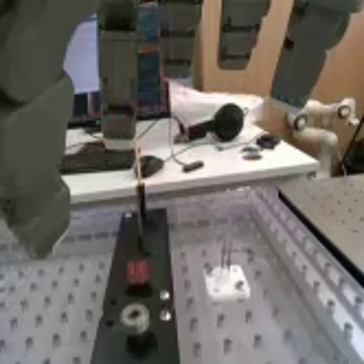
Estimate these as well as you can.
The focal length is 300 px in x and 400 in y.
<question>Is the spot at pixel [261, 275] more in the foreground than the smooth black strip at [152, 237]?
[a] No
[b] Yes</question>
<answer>b</answer>
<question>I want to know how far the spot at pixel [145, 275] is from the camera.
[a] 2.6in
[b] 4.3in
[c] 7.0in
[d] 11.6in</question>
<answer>d</answer>
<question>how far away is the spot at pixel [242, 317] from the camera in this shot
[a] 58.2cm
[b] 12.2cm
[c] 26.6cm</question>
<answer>c</answer>
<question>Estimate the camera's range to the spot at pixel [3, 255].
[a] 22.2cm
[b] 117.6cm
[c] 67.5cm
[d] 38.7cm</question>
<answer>d</answer>
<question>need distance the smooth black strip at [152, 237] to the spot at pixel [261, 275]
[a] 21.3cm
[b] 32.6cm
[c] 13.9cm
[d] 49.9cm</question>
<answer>c</answer>
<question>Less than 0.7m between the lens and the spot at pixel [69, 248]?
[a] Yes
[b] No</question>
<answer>a</answer>
